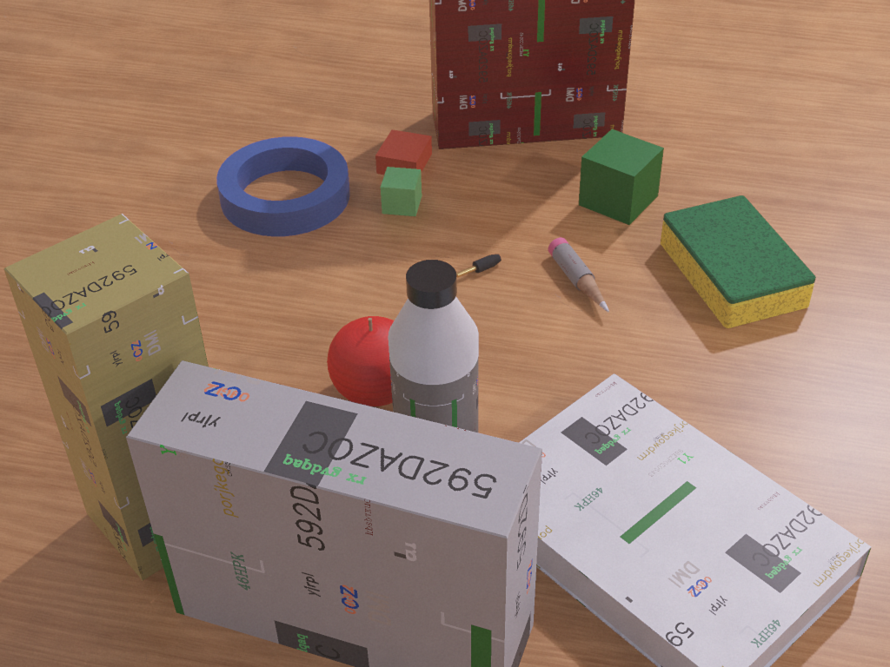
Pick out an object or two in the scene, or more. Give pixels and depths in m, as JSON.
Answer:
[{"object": "marker", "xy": [576, 270], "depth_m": 0.945}, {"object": "box", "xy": [107, 360], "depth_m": 0.645}]

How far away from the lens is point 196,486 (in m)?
0.643

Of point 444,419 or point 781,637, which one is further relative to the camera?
point 444,419

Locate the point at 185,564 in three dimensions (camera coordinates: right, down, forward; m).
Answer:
(-0.147, 0.131, 0.699)

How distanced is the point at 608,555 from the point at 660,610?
46mm

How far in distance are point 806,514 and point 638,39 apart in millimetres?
628

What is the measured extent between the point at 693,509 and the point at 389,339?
0.212 meters

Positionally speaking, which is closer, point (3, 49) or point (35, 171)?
point (35, 171)

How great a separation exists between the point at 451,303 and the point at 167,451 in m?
0.194

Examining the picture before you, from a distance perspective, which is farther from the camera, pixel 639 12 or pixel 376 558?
pixel 639 12

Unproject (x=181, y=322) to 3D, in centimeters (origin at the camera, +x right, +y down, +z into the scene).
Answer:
(-14.2, -0.6, 66.7)

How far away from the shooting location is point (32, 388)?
2.900 ft

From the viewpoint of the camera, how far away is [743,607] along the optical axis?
0.702 meters

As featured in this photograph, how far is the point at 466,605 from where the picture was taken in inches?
24.85

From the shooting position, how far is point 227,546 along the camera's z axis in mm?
672

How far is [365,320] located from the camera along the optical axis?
0.845 meters

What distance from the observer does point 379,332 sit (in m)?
0.834

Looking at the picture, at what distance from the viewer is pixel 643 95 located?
1153mm
